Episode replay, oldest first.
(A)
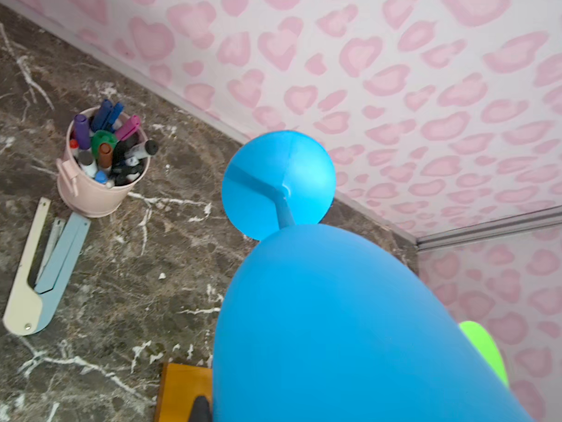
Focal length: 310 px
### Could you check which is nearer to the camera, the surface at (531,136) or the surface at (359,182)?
the surface at (531,136)

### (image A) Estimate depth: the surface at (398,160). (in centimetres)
73.3 cm

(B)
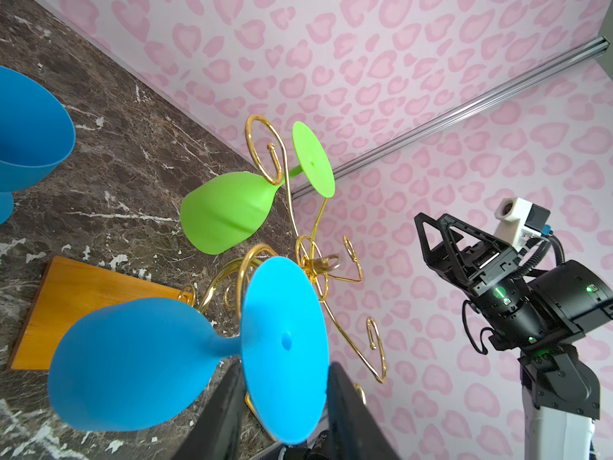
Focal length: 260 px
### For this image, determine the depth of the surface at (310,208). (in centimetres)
107.3 cm

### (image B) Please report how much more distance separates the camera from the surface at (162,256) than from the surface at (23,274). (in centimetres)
17.0 cm

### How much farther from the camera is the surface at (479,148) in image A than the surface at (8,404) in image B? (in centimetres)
45.8 cm

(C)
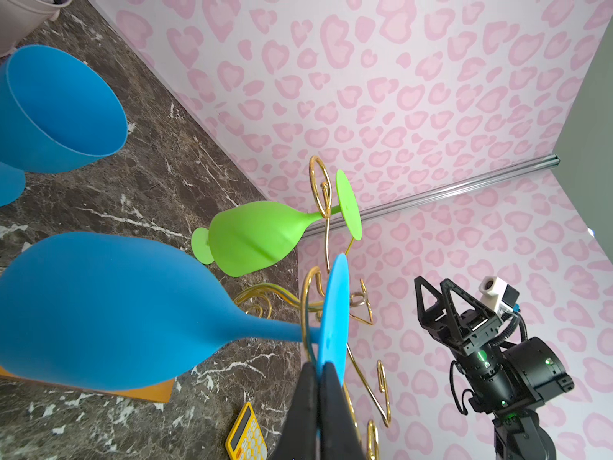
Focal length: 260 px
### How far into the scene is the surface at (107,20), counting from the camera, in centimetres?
47.4 cm

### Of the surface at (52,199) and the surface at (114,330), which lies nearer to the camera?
the surface at (114,330)

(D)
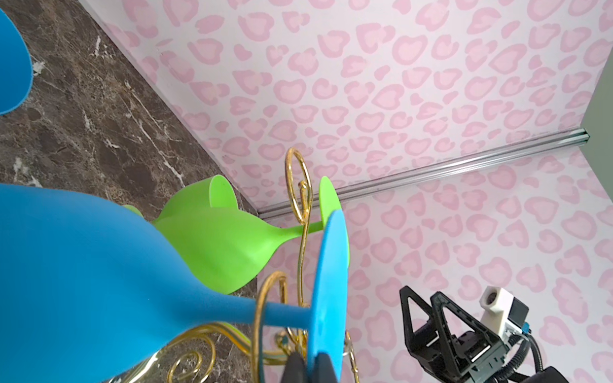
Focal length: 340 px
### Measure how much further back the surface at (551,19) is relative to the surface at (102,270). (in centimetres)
54.7 cm

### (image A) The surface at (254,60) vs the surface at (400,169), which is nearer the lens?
the surface at (254,60)

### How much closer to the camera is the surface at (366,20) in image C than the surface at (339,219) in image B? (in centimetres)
48.0 cm

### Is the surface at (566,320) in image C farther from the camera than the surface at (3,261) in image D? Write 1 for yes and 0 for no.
1

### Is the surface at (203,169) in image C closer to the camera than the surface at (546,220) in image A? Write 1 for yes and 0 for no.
1

